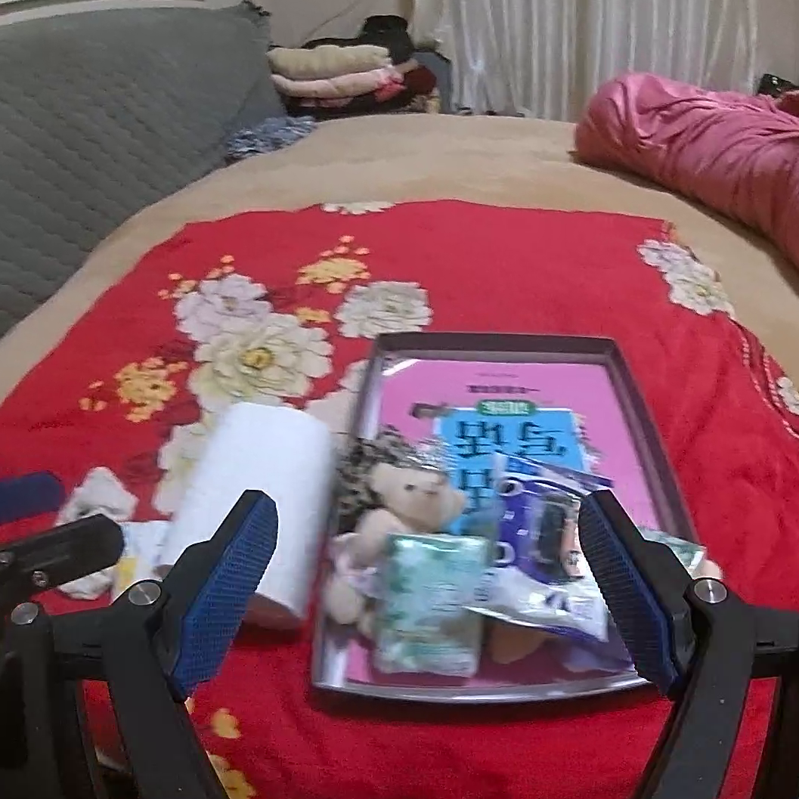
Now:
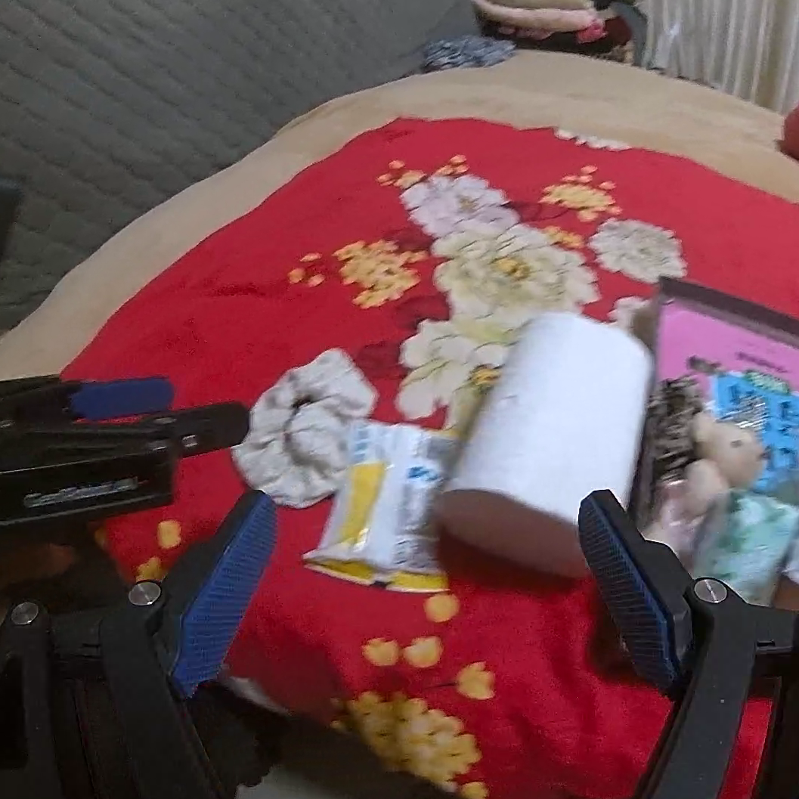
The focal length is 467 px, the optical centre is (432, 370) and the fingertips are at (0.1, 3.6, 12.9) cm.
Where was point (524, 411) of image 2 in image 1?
[199, 496]
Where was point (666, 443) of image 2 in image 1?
[348, 499]
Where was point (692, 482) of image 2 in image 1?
[362, 533]
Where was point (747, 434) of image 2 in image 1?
[425, 474]
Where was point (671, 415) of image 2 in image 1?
[353, 472]
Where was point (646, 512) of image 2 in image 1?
[334, 565]
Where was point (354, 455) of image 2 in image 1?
[122, 552]
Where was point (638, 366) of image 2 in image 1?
[313, 436]
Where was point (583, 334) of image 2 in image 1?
[253, 419]
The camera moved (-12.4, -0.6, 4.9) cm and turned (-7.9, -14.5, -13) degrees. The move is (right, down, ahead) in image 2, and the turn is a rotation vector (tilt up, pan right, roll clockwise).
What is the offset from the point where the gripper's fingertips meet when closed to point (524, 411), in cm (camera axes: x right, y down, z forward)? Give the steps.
Same point in image 1: (199, 496)
Lens distortion: too large to triangulate
Depth by eye ≈ 22.0 cm
Right of the camera = (x − centre x) × depth / focal length = (524 − 432) × 22.0 / 467 = 4.3 cm
Down from the camera = (y − centre y) × depth / focal length = (411 − 370) × 22.0 / 467 = 1.9 cm
Offset = (right, down, depth) − fingertips = (4.3, 1.9, 22.0) − (0.1, 3.6, 12.9) = (4.2, -1.7, 9.1) cm
Between the fingers? no
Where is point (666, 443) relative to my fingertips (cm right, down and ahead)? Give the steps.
Same point in image 1: (348, 499)
Lens distortion: too large to triangulate
Depth by eye ≈ 23.7 cm
Right of the camera ≈ 13.2 cm
Down from the camera ≈ 4.1 cm
Offset = (right, down, depth) − fingertips = (13.2, 4.1, 23.7) − (0.1, 3.6, 12.9) = (13.1, 0.5, 10.8) cm
Between the fingers? no
